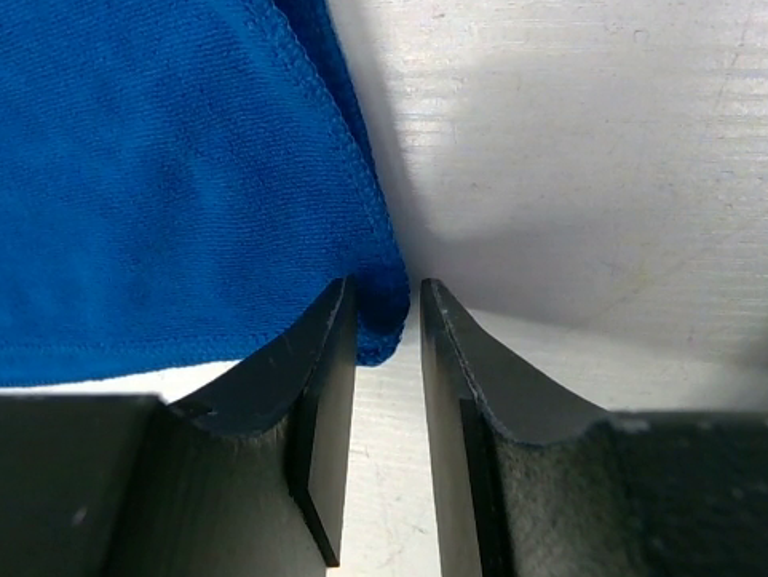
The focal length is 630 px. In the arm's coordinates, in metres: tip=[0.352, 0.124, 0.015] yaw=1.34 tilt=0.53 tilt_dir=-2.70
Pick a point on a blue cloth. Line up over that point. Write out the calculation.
Blue cloth: at (122, 176)
Where the gripper would land: (387, 293)
Offset right in the picture ≈ -0.073 m
Offset up in the picture ≈ 0.020 m
Picture right, in the arm's axes = (cos(yaw), sin(yaw)) = (cos(1.34), sin(1.34)) = (0.229, 0.973)
Picture up, in the arm's axes = (-sin(yaw), cos(yaw)) = (-0.973, 0.229)
Move = offset right × picture right + offset up × picture up = -0.073 × (0.229, 0.973) + 0.020 × (-0.973, 0.229) = (-0.036, -0.066) m
Target = tip + move = (0.352, 0.124) + (-0.036, -0.066) = (0.316, 0.058) m
Length of the move = √((-0.036)² + (-0.066)²) = 0.075 m
Lined up to begin with (within 0.02 m)? 0.075 ≥ 0.02, so no
